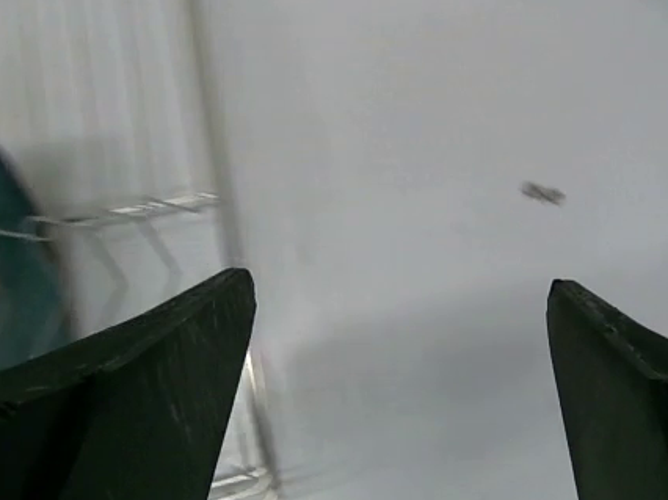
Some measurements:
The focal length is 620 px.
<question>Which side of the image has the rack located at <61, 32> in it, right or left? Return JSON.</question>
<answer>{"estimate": "left"}</answer>
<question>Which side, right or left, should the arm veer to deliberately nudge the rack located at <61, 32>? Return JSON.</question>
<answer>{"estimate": "left"}</answer>
